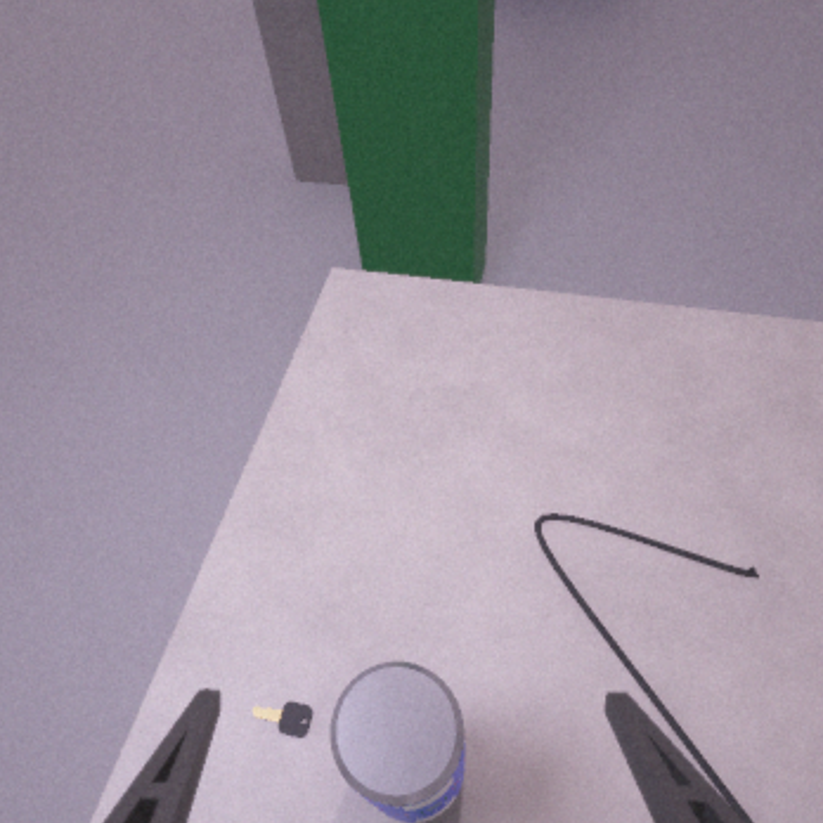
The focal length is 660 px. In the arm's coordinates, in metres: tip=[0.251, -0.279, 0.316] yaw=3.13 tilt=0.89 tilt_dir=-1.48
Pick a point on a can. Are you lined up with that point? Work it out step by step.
Can: at (400, 741)
Spot straight below the gripper: (446, 814)
Error right in the picture ≈ -0.017 m
Error up in the picture ≈ 0.023 m
Picture right, in the arm's axes = (cos(yaw), sin(yaw)) = (cos(3.13), sin(3.13)) = (-1.000, 0.012)
Picture up, in the arm's axes = (-sin(yaw), cos(yaw)) = (-0.012, -1.000)
Move = error right × picture right + error up × picture up = -0.017 × (-1.000, 0.012) + 0.023 × (-0.012, -1.000) = (0.017, -0.023) m
Target = tip + move = (0.251, -0.279) + (0.017, -0.023) = (0.268, -0.302) m
Length of the move = √(0.017² + (-0.023)²) = 0.029 m
Lined up (within 0.02 m)? 0.029 ≥ 0.02, so no
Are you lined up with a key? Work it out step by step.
Key: at (289, 717)
Spot straight below the gripper: (446, 814)
Error right in the picture ≈ -0.101 m
Error up in the picture ≈ 0.057 m
Picture right, in the arm's axes = (cos(yaw), sin(yaw)) = (cos(3.13), sin(3.13)) = (-1.000, 0.012)
Picture up, in the arm's axes = (-sin(yaw), cos(yaw)) = (-0.012, -1.000)
Move = error right × picture right + error up × picture up = -0.101 × (-1.000, 0.012) + 0.057 × (-0.012, -1.000) = (0.100, -0.058) m
Target = tip + move = (0.251, -0.279) + (0.100, -0.058) = (0.351, -0.337) m
Length of the move = √(0.100² + (-0.058)²) = 0.116 m
Lined up (within 0.02 m)? 0.116 ≥ 0.02, so no
